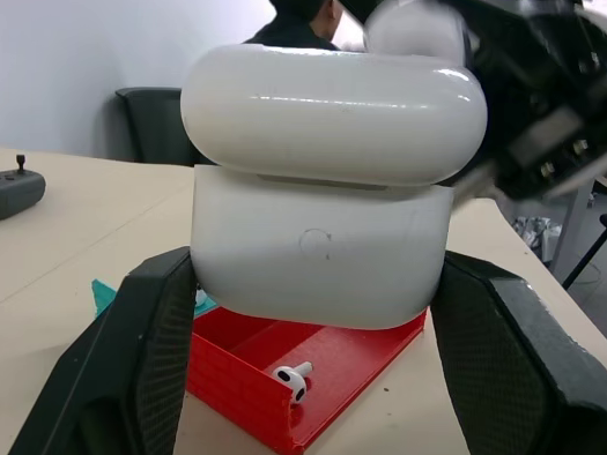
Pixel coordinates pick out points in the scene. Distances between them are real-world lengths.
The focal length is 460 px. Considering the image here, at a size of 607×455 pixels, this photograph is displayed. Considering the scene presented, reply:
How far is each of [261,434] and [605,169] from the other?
17.0 centimetres

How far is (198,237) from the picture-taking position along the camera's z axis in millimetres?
91

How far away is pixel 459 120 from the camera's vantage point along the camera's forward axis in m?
0.077

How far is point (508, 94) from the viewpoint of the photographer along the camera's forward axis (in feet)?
0.424

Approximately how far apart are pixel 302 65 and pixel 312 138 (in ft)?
0.042

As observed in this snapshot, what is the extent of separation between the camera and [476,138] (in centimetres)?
8.0

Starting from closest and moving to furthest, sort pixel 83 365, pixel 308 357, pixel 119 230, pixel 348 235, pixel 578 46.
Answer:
pixel 83 365 < pixel 348 235 < pixel 578 46 < pixel 308 357 < pixel 119 230

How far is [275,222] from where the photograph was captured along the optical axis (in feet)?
0.281

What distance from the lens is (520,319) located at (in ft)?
0.224

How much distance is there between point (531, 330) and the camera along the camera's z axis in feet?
0.216

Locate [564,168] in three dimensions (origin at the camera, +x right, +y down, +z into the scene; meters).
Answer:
(0.075, -0.017, 0.134)

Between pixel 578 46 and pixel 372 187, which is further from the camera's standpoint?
pixel 578 46

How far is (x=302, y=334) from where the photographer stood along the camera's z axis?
28.9 cm

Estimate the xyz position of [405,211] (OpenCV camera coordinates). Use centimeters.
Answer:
(1.8, -0.3, 8.5)

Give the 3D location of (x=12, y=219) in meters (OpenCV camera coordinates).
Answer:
(-0.299, -0.008, 0.450)

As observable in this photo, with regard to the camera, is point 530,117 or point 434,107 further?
point 530,117

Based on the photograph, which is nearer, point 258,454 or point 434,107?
point 434,107

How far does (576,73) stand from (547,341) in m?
0.089

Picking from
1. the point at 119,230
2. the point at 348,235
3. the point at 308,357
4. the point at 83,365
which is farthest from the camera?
the point at 119,230

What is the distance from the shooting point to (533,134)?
0.132 m

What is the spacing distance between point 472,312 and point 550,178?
0.077 meters

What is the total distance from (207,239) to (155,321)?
0.078ft

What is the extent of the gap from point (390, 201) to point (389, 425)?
18.2 cm
